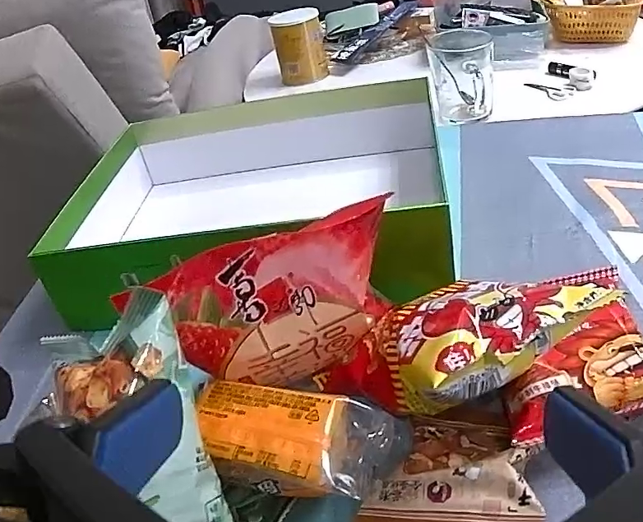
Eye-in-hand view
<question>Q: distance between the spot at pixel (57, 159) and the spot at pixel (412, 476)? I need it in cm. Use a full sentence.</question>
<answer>The straight-line distance between the spot at pixel (57, 159) and the spot at pixel (412, 476) is 53.4 centimetres.</answer>
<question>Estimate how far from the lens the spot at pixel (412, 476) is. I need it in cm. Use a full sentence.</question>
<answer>The spot at pixel (412, 476) has a depth from the camera of 24.0 centimetres.</answer>
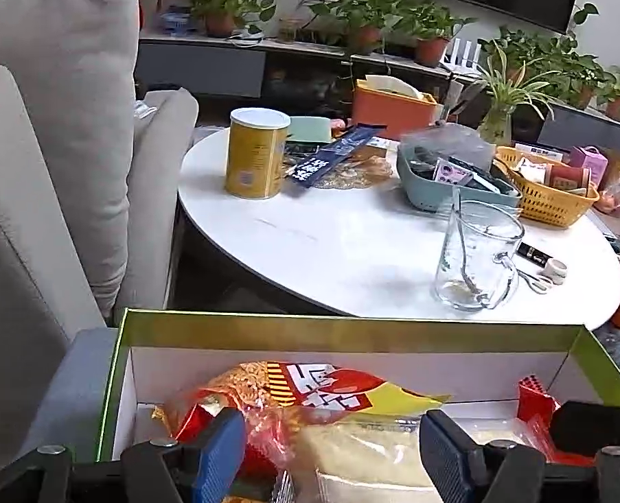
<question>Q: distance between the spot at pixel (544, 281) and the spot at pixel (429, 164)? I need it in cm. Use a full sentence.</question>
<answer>The straight-line distance between the spot at pixel (544, 281) and the spot at pixel (429, 164) is 25.9 centimetres.</answer>
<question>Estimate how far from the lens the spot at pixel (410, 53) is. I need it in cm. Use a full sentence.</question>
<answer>The spot at pixel (410, 53) has a depth from the camera of 220.2 centimetres.</answer>
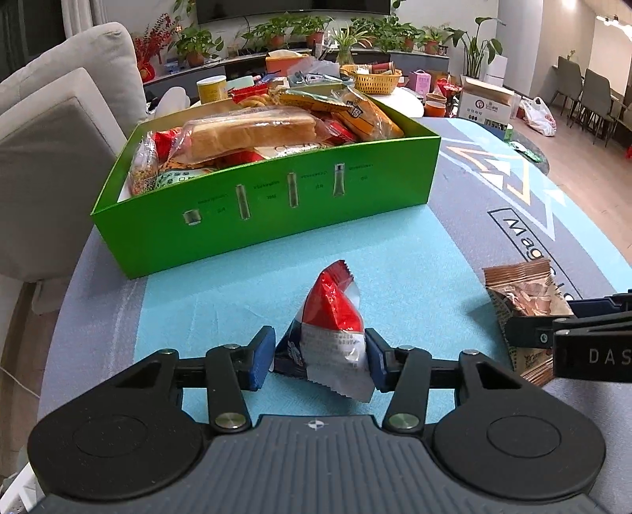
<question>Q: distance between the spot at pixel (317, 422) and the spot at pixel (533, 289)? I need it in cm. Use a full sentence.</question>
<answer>The straight-line distance between the spot at pixel (317, 422) and the spot at pixel (533, 289) is 18.0 centimetres.</answer>
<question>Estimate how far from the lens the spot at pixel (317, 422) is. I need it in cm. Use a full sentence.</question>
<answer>The spot at pixel (317, 422) has a depth from the camera of 6.0 centimetres.</answer>
